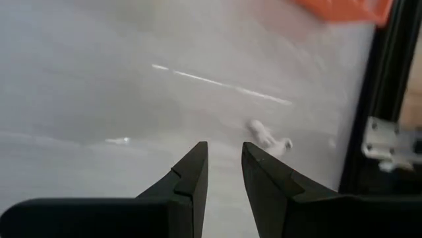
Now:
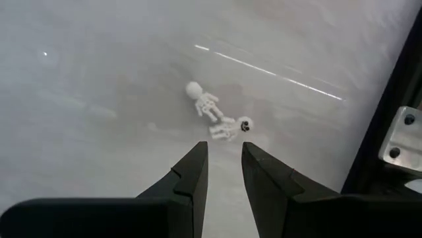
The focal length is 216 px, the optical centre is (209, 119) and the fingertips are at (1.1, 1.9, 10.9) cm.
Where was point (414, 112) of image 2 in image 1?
[376, 119]
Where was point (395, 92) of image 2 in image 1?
[365, 107]
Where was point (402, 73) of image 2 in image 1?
[366, 95]
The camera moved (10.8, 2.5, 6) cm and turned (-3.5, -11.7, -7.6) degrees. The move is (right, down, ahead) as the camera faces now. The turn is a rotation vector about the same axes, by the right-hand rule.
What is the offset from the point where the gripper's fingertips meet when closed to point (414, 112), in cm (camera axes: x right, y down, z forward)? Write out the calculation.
Same point in image 1: (376, 119)
Lens distortion: small
Without the rotation = (376, 119) rotated by (3.5, 11.7, 7.6) degrees = (460, 135)
Shift in x = 460 - 414 = 46 px
Pixels from centre = 460 - 209 = 251 px
Depth = (focal length * move right - pixels from centre * move ahead) / shift = (216 * 10.8 - 251 * 6) / 46 = (2332.8 - 1506) / 46 = 826.8 / 46 = 18.0 cm
Right of the camera ≈ 17.3 cm
Down from the camera ≈ -0.6 cm
From the fingertips = (right, down, depth) - fingertips = (17.3, -0.6, 18.0) - (1.1, 1.9, 10.9) = (16.2, -2.5, 7.1) cm
If I closed now, would that point be between the fingertips? no
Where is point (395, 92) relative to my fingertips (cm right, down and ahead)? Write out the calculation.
Same point in image 1: (365, 107)
Lens distortion: small
Without the rotation = (365, 107) rotated by (3.5, 11.7, 7.6) degrees = (447, 118)
Shift in x = 447 - 395 = 52 px
Pixels from centre = 447 - 209 = 238 px
Depth = (focal length * move right - pixels from centre * move ahead) / shift = (216 * 10.8 - 238 * 6) / 52 = (2332.8 - 1428) / 52 = 904.8 / 52 = 17.4 cm
Right of the camera ≈ 15.3 cm
Down from the camera ≈ -2.1 cm
From the fingertips = (right, down, depth) - fingertips = (15.3, -2.1, 17.4) - (1.1, 1.9, 10.9) = (14.2, -4.0, 6.5) cm
If I closed now, would that point be between the fingertips? no
